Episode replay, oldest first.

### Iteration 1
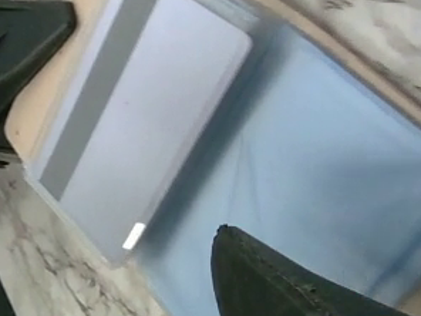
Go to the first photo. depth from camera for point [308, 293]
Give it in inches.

4.1 in


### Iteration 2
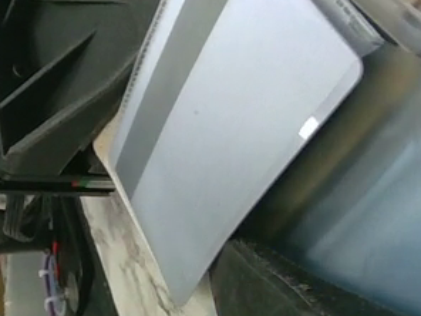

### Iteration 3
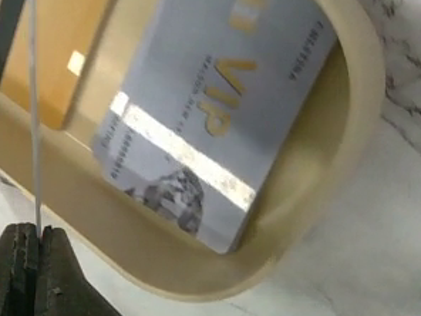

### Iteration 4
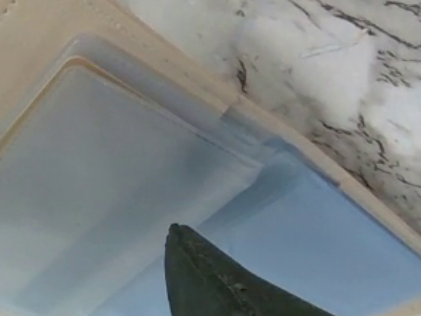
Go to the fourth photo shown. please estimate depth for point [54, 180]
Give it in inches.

5.8 in


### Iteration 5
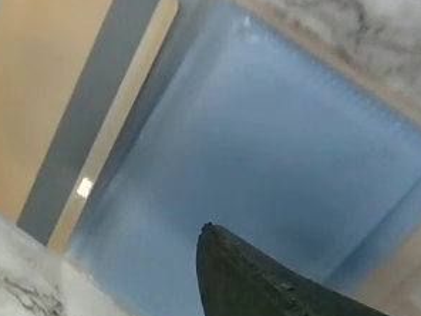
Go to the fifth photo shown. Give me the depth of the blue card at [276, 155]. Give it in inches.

6.9 in

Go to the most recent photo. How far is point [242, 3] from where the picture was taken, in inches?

6.6 in


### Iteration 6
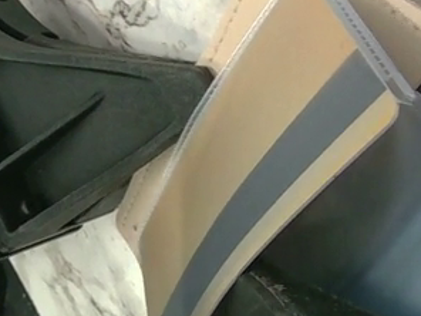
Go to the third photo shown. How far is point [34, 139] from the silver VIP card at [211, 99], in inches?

2.8 in

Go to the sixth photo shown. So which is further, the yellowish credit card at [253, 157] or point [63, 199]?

Point [63, 199]

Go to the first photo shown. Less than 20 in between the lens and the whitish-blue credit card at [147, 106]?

Yes

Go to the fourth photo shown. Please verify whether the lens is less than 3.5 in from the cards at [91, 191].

No

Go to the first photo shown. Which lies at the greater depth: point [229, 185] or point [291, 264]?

Point [229, 185]

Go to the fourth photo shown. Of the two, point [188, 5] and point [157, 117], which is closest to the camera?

Point [157, 117]

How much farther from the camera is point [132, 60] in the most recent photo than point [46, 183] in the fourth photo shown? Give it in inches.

1.0 in

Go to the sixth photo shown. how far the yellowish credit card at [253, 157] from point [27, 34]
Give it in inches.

4.5 in

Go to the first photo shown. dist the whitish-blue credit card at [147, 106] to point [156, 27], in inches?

0.9 in

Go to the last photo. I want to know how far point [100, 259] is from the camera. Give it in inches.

10.4 in

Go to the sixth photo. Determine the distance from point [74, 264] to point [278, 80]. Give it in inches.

7.2 in

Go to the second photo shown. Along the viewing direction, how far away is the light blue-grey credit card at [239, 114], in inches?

5.1 in

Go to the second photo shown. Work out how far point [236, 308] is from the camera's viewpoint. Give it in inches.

5.1 in

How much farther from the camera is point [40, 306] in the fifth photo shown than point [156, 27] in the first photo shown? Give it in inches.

1.4 in

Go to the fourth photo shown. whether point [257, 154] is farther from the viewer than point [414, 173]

No

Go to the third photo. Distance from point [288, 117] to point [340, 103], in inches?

0.6 in

